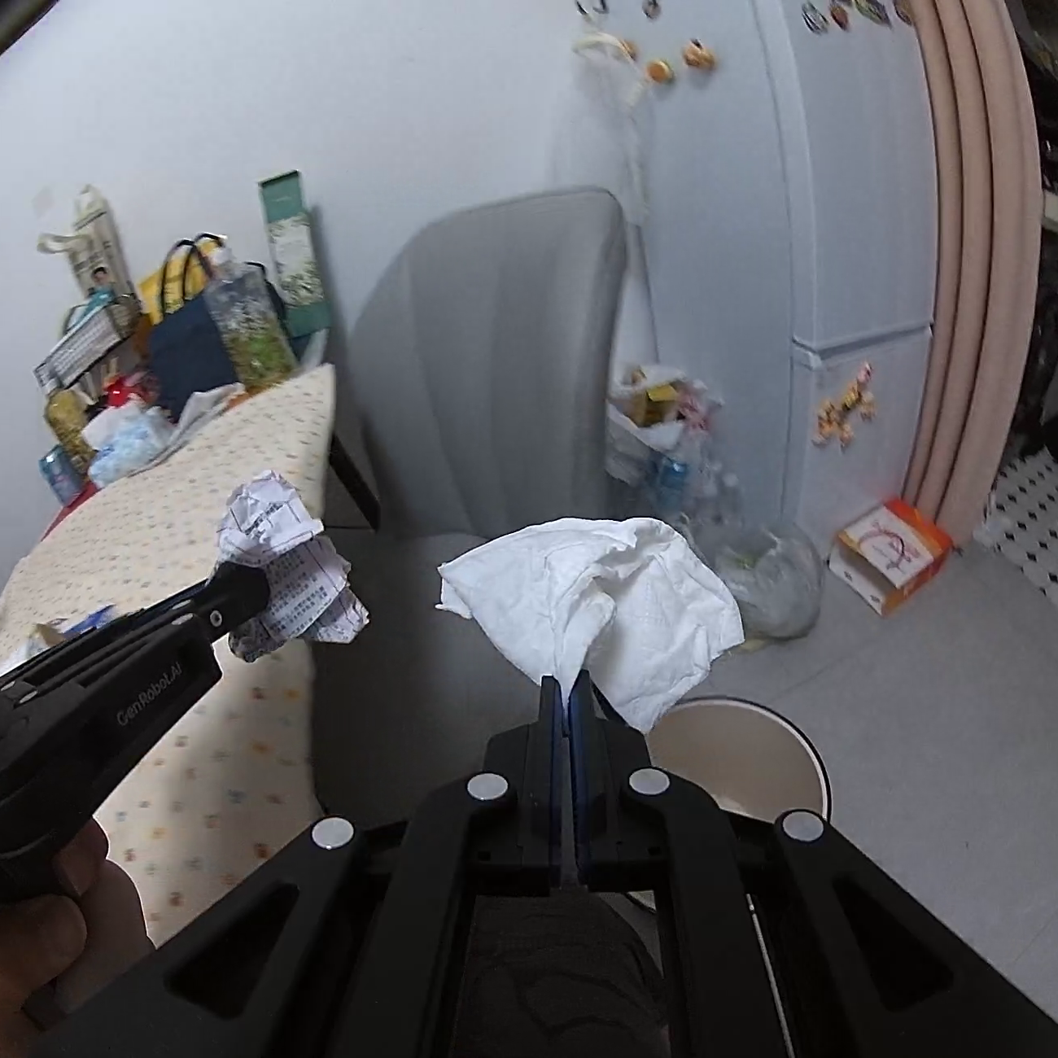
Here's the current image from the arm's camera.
**Question:** depth check: moving the white tissue to the round white bin @ x=745, y=770, does it go closer to the camera or farther from it?
**Answer:** farther

**Question:** Which direction in the image, down or up, should the round white bin @ x=745, y=770 be moved toward the white tissue?
**Answer:** up

**Question:** Compared with 1.4in, is the white tissue narrower? (yes/no)
**Answer:** no

